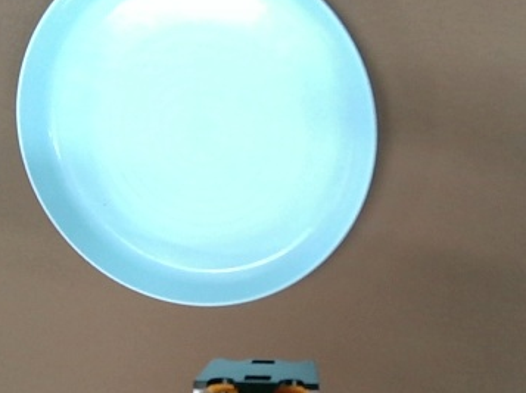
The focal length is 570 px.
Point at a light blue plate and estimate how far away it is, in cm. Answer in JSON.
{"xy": [196, 108], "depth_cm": 30.1}
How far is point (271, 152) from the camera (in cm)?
30.6
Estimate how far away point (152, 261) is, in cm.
32.9
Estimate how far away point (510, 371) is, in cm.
35.2
